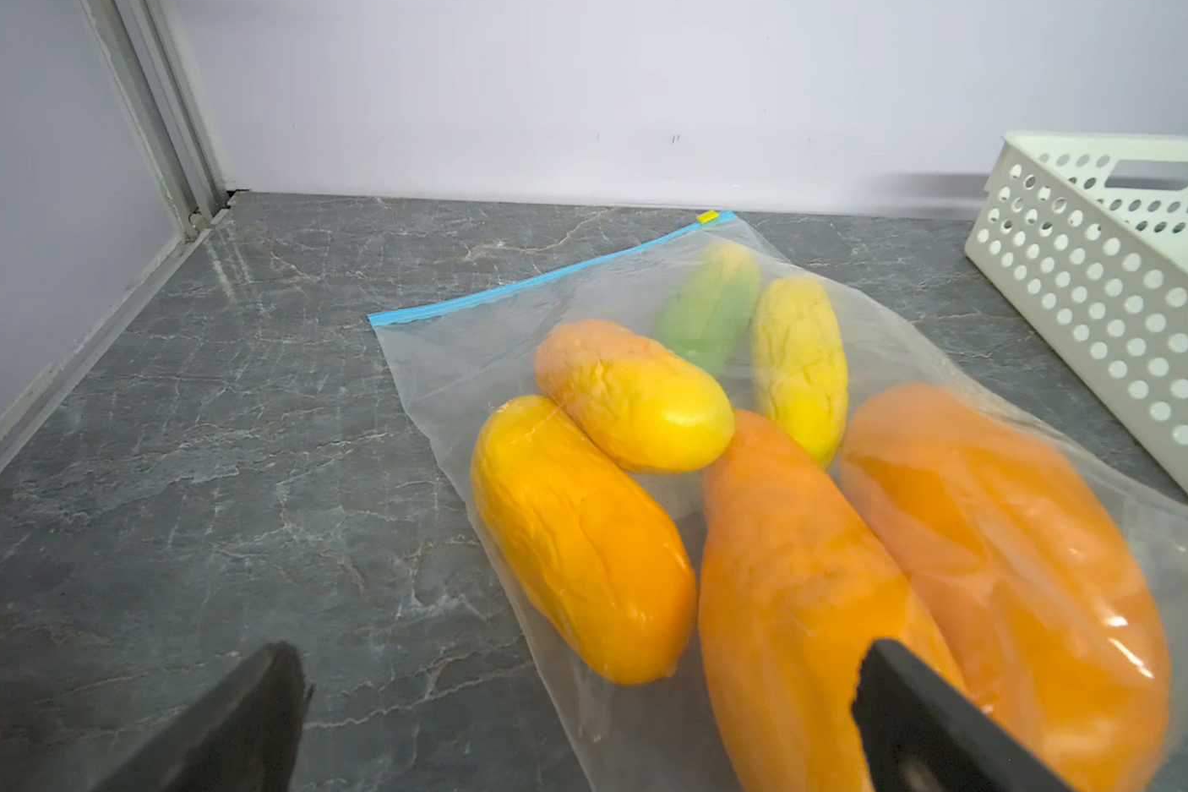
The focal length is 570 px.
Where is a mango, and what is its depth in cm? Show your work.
Pixel: (591, 547)
Edges: (482, 429), (682, 650)
Apparent size = √((682 - 482)² + (650 - 429)²) = 298 px
Physical size ≈ 10.9 cm
Distance from the camera = focal length · physical size / apparent size = 570 · 10.9 / 298 = 20.8 cm
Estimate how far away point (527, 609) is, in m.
0.23
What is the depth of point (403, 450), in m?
0.28
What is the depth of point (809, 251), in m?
0.43
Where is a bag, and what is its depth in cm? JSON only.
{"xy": [962, 551], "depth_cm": 17.4}
